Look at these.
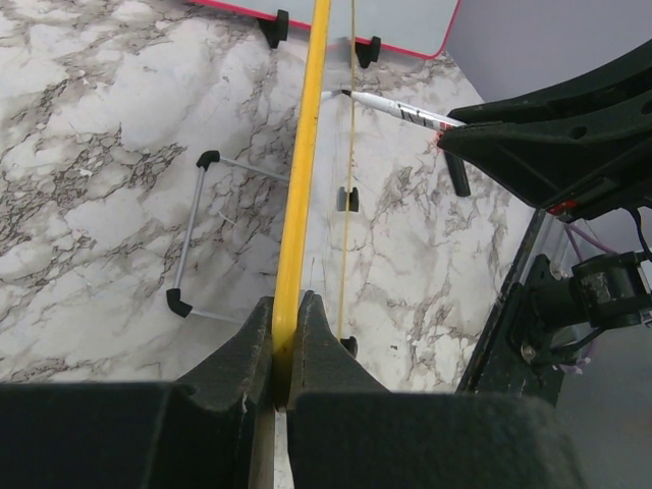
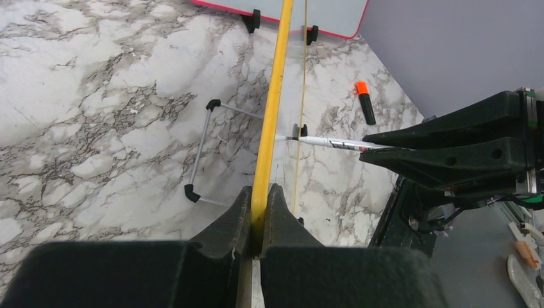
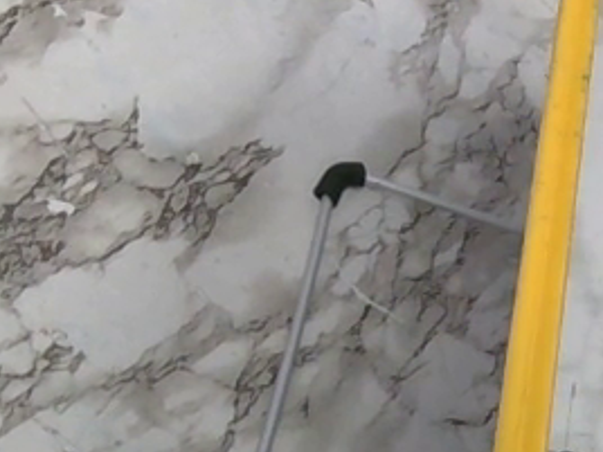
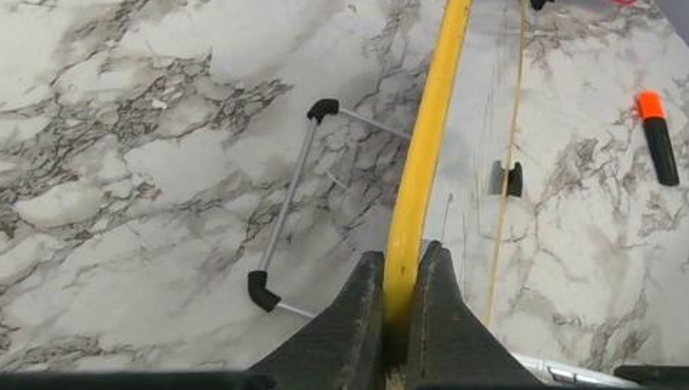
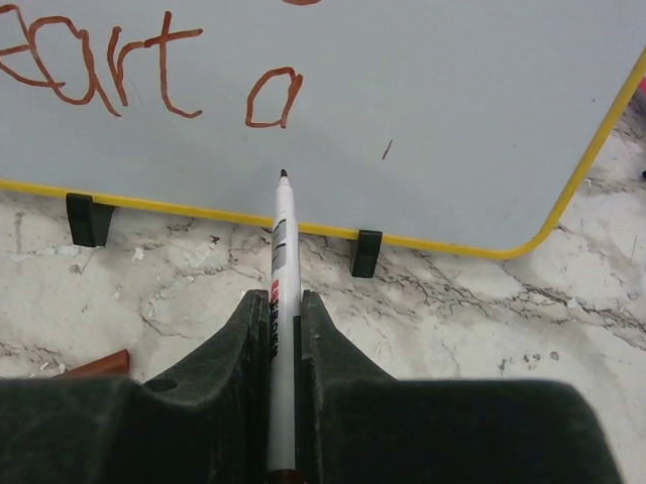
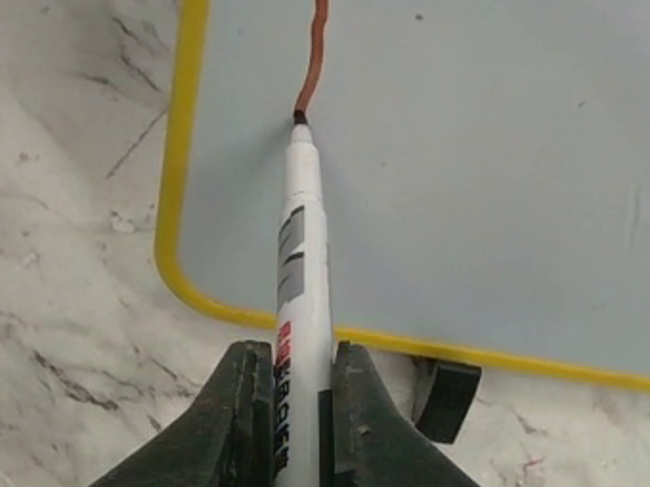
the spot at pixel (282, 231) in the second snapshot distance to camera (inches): 3.4
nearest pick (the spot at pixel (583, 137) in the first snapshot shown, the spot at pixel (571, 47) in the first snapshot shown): spot at pixel (583, 137) in the first snapshot shown
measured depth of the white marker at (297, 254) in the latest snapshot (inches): 6.2
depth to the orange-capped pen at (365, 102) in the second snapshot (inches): 24.7
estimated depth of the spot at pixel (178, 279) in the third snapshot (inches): 15.2
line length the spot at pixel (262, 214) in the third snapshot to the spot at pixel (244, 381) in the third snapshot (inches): 2.8
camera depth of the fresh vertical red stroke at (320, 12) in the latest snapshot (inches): 7.1
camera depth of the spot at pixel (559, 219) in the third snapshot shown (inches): 5.1
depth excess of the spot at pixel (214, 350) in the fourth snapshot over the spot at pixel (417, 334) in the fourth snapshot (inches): 9.9
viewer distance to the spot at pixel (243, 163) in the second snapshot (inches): 16.0
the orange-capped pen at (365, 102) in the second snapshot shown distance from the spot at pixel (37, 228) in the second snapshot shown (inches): 23.5
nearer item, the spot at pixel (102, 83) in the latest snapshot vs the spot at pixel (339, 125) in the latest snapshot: spot at pixel (339, 125) in the latest snapshot
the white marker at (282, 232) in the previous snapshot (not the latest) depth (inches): 6.4
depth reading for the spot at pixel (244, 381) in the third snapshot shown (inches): 14.7
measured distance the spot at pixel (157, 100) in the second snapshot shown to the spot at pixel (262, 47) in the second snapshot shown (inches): 9.4
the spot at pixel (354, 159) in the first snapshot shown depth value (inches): 20.7
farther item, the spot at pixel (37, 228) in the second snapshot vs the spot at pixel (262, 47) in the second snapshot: spot at pixel (262, 47) in the second snapshot
